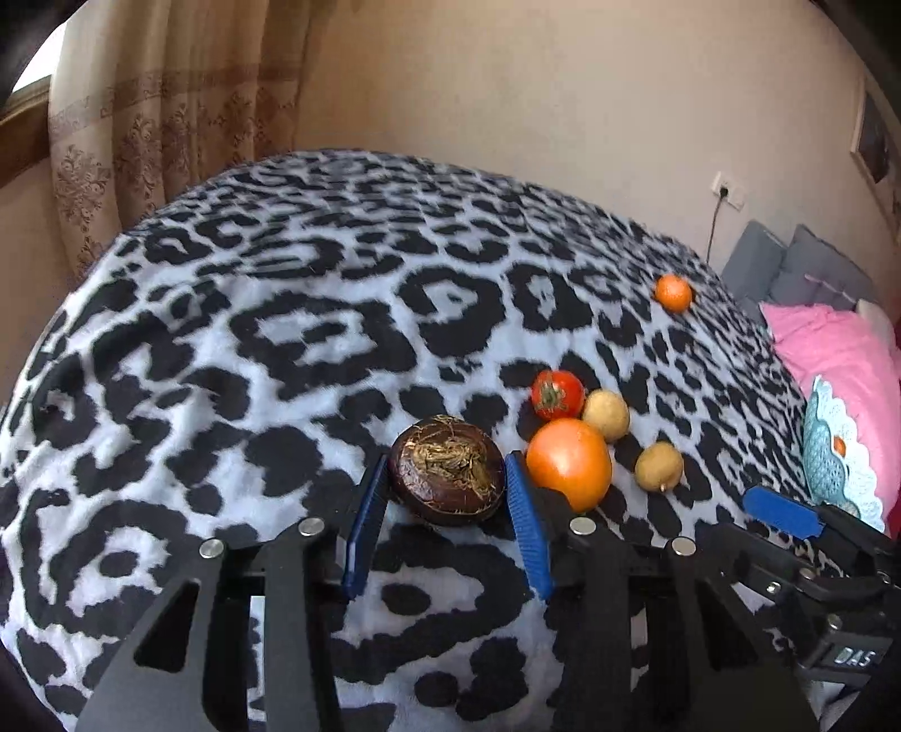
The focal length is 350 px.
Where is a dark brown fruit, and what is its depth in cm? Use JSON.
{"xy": [445, 466], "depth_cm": 11.1}
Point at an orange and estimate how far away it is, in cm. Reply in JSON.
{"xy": [567, 458], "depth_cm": 12.5}
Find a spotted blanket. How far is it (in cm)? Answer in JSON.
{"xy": [261, 337], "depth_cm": 16.0}
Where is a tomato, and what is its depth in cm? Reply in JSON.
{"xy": [558, 392], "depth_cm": 15.9}
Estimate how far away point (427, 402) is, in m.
0.16
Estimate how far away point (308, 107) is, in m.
0.82
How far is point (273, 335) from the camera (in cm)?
16.3
